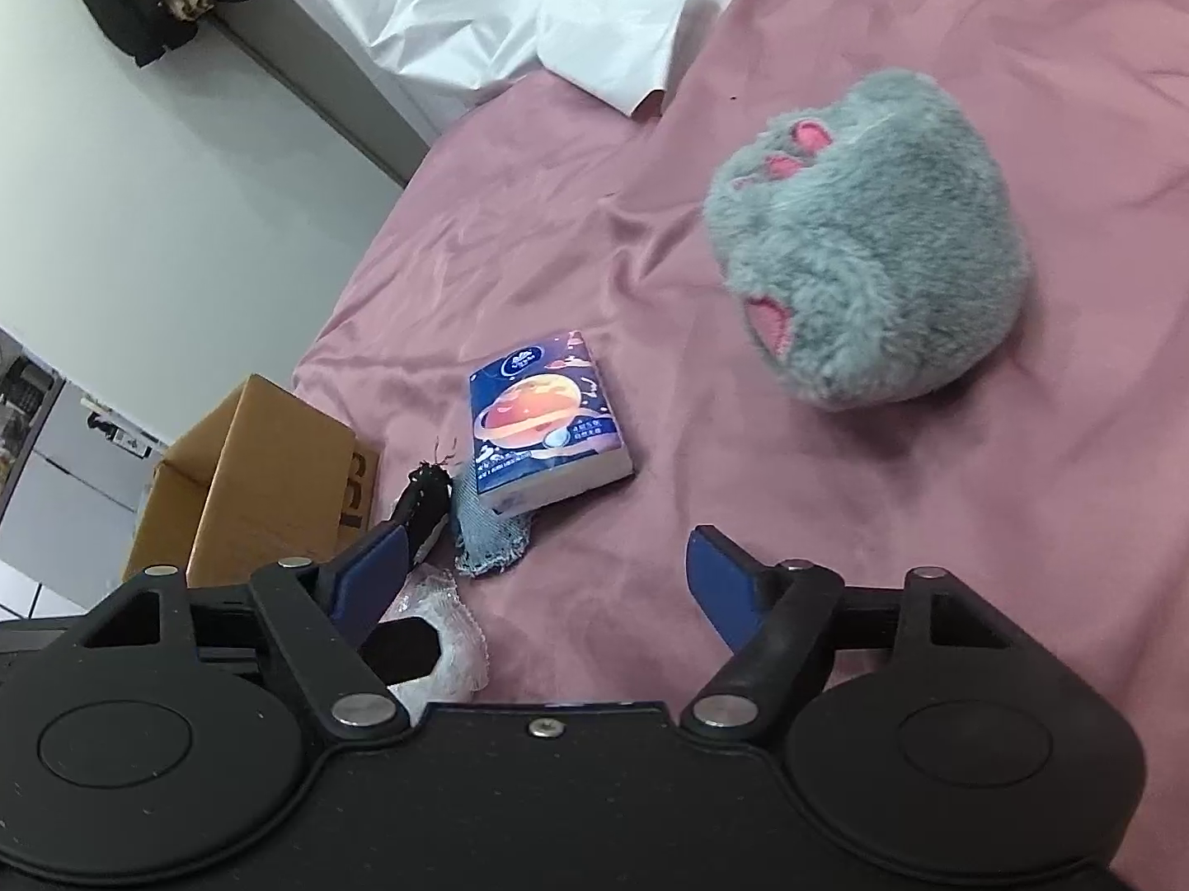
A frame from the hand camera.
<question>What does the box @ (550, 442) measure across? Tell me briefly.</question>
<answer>Close to 0.049 m.</answer>
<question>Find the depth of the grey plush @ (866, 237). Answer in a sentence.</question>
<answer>Its depth is about 0.109 m.</answer>
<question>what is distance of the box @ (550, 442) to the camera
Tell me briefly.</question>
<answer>0.199 m.</answer>
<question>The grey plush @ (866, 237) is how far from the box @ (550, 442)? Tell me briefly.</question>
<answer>roughly 0.120 m</answer>
